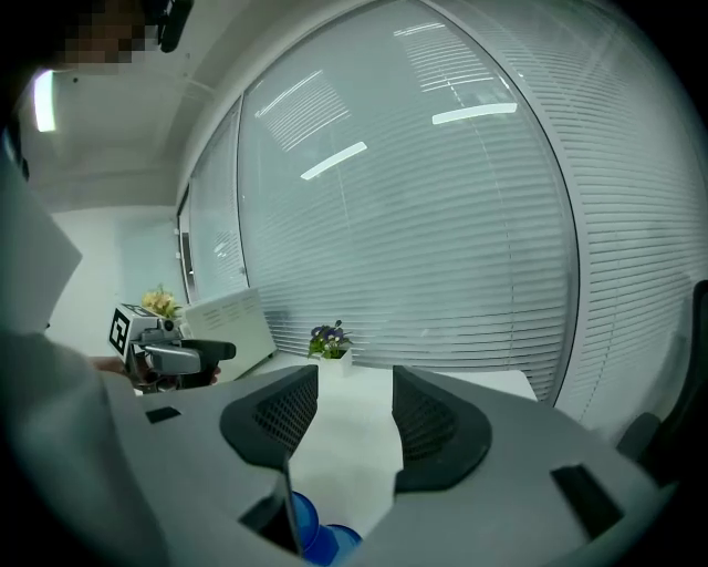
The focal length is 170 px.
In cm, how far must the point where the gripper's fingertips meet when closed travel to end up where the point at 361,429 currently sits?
25.7

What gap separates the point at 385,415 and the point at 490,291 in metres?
0.331

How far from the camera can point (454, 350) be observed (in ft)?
1.167

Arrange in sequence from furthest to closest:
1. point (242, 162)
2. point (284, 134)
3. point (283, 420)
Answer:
point (242, 162)
point (284, 134)
point (283, 420)

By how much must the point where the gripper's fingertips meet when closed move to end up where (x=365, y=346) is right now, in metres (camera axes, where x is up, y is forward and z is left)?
(-0.133, 0.364, -0.036)

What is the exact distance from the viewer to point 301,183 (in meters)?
0.486

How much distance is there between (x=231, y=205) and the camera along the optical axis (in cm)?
70.4

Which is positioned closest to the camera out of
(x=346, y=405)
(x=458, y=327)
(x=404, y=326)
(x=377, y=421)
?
(x=377, y=421)

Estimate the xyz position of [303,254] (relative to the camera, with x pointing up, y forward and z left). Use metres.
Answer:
(0.091, 0.525, 0.168)

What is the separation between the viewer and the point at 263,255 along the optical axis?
24.51 inches

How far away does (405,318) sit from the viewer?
1.321 feet

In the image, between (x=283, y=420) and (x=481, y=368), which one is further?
(x=481, y=368)

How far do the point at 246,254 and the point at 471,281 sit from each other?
0.843 meters

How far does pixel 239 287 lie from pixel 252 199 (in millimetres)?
427

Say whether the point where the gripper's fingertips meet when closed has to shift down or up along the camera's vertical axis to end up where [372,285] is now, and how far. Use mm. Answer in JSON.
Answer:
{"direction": "up", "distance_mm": 46}

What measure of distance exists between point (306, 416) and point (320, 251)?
1.476ft

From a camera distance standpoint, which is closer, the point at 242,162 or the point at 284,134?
the point at 284,134

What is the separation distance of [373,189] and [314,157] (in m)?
0.244

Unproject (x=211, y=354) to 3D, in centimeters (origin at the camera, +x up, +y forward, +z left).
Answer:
(-11.2, 20.0, 22.3)

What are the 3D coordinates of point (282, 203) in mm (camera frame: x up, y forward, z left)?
(281, 535, 259)

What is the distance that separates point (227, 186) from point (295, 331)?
2.880ft

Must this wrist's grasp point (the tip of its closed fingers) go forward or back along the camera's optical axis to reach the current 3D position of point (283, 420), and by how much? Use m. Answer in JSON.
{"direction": "back", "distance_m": 0.040}

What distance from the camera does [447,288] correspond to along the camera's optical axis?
346 mm

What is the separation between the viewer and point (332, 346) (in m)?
0.408

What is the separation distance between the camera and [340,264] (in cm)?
46.6

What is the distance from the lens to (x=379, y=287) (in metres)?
0.422

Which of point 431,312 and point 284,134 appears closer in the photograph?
point 431,312
